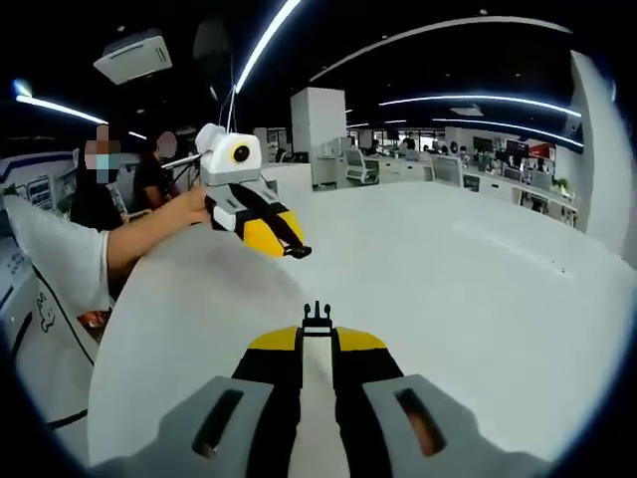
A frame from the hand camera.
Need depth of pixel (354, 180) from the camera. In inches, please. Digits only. 141
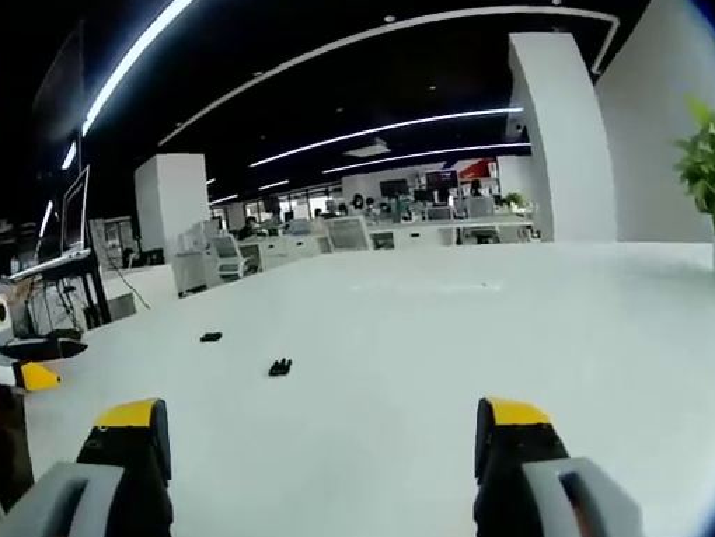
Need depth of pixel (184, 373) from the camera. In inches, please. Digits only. 12
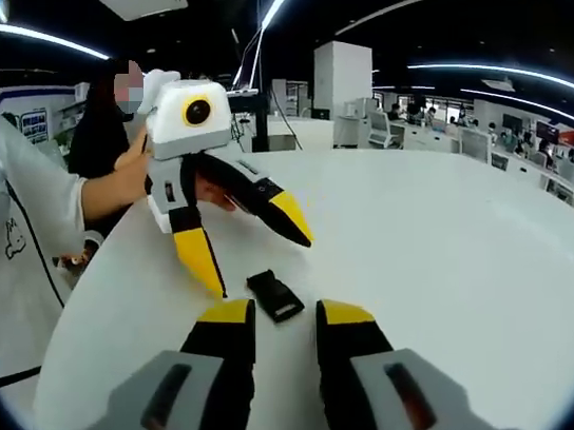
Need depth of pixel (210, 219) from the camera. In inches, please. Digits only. 10
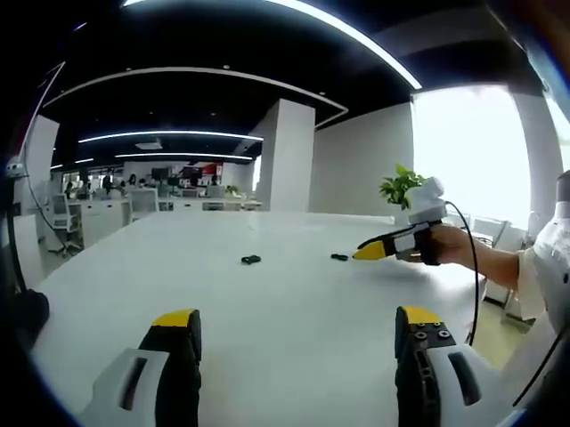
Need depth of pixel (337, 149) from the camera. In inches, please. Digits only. 135
